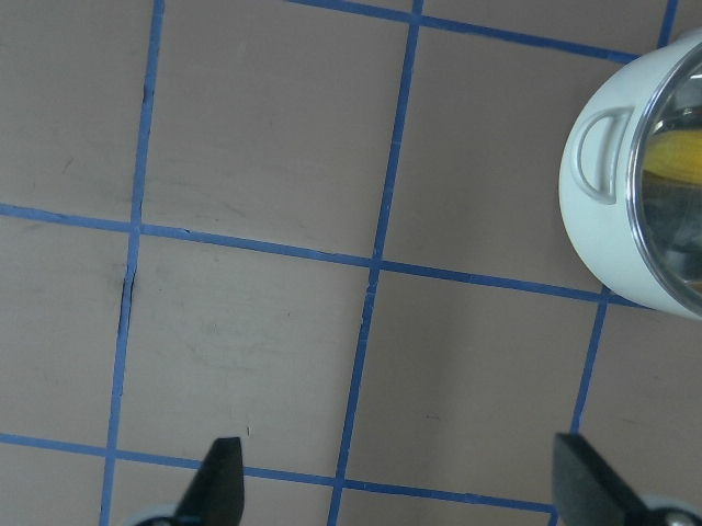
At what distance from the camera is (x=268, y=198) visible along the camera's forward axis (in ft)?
1.64

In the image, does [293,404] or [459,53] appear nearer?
[459,53]

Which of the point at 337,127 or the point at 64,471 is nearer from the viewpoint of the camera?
the point at 337,127

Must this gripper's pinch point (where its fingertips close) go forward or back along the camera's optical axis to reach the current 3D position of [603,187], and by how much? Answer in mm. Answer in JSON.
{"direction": "forward", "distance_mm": 242}

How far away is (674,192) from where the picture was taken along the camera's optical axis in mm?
466

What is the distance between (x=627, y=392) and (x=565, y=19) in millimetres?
387

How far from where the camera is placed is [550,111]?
49.8 cm

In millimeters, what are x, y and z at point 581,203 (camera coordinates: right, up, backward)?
(196, 51, -440)

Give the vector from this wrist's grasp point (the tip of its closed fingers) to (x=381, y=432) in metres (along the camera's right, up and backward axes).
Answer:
(0.015, -0.121, -0.373)

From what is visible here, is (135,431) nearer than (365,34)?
No

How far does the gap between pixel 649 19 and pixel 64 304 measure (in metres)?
0.64

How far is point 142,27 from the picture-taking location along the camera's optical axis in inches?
18.66

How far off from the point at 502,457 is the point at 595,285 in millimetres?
206

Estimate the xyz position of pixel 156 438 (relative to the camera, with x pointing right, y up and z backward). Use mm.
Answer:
(-207, -184, -526)

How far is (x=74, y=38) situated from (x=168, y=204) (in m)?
0.17

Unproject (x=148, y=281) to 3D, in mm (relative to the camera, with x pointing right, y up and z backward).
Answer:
(-206, -19, -504)

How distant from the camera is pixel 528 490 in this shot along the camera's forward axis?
1.799 ft

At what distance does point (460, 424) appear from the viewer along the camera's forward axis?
536 millimetres

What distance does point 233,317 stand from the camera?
512 mm

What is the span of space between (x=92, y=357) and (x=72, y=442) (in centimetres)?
9.4

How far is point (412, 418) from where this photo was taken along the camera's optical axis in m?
0.53

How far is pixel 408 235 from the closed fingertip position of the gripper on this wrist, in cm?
36.0

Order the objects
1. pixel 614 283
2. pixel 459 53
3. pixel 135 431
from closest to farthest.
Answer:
pixel 614 283 < pixel 459 53 < pixel 135 431

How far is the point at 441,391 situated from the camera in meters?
0.53

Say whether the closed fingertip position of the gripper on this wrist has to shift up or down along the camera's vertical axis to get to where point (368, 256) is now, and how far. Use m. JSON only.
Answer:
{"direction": "up", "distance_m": 0.064}

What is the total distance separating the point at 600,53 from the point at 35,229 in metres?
0.58

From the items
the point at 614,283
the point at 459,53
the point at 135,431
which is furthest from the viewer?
the point at 135,431
